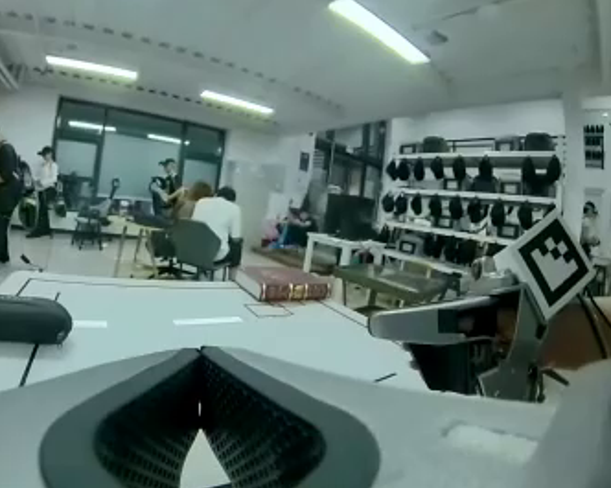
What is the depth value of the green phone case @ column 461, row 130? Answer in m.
This photo doesn't show any green phone case.
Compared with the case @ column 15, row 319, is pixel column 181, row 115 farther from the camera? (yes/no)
Yes.
